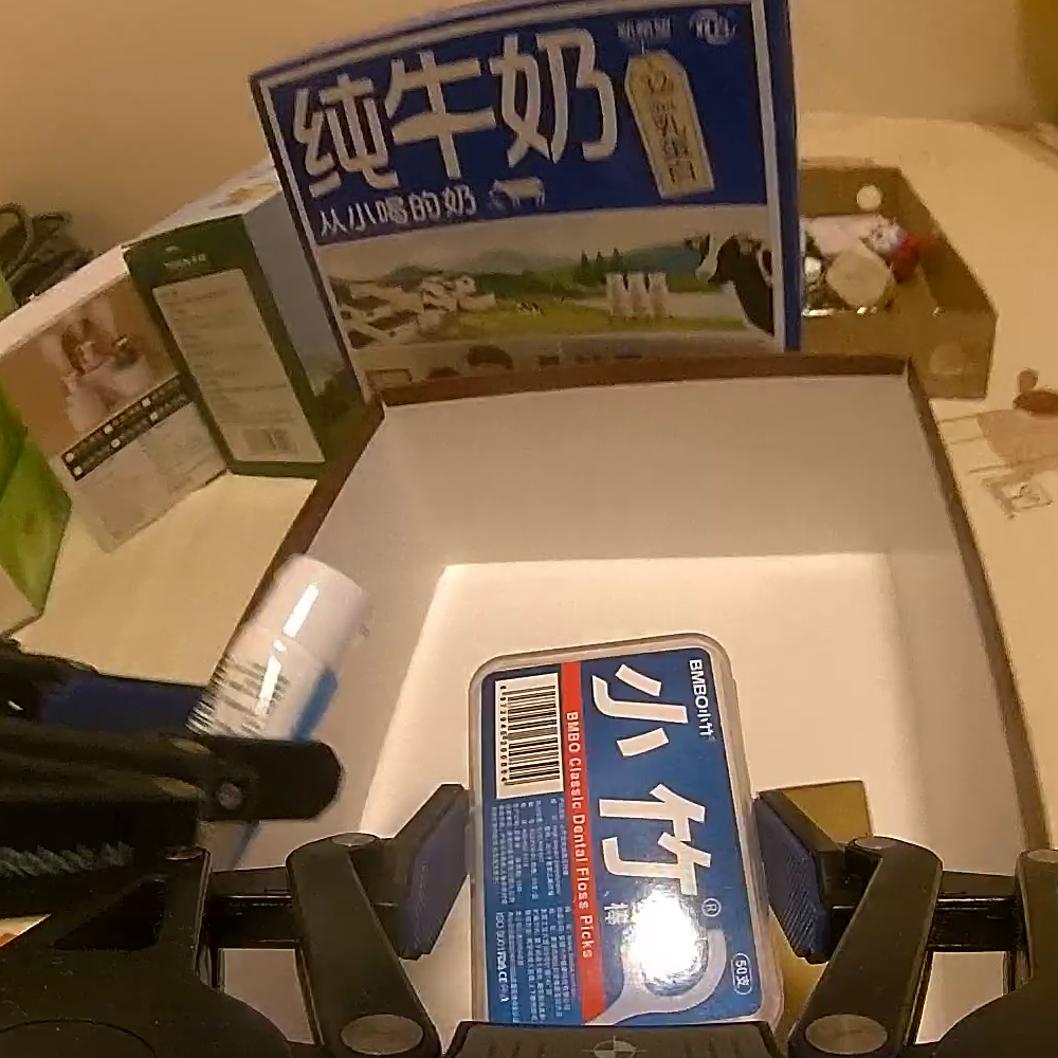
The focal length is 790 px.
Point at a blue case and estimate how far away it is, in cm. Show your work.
Position in the image: (617, 865)
Endpoints: (472, 839), (746, 826)
Apparent size = √((746 - 472)² + (839 - 826)²) = 274 px
Actual size ≈ 4.5 cm
Distance = focal length × actual size / apparent size = 790 × 4.5 / 274 = 13.0 cm
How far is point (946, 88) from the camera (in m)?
0.905
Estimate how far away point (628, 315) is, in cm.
32.0
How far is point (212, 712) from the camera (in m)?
0.172
